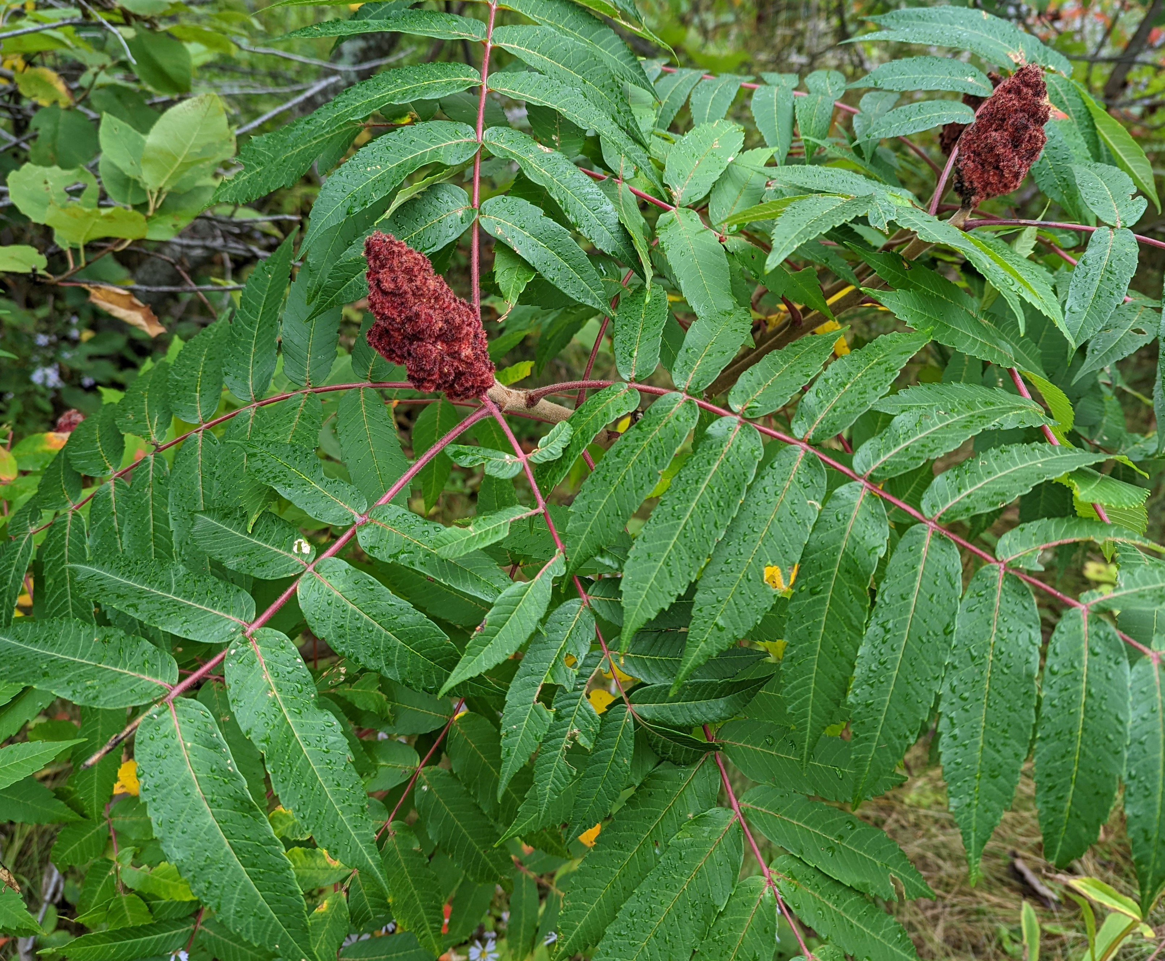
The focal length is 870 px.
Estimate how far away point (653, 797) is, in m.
0.34
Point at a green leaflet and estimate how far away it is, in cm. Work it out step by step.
Location: (988, 705)
Edges: (972, 882), (1002, 570)
Size in the image = sqrt((1002 - 972)^2 + (882 - 570)^2) = 313 px
Actual size ≈ 10.1 cm
Depth = focal length * actual size / size in the image = 870 * 10.1 / 313 = 28.1 cm
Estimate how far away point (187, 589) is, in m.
0.33
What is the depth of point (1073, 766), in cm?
26.7
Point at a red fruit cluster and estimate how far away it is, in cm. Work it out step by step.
Location: (424, 322)
Edges: (368, 238), (475, 396)
Size in the image = sqrt((475 - 368)^2 + (396 - 238)^2) = 191 px
Actual size ≈ 7.6 cm
Depth = focal length * actual size / size in the image = 870 * 7.6 / 191 = 34.6 cm
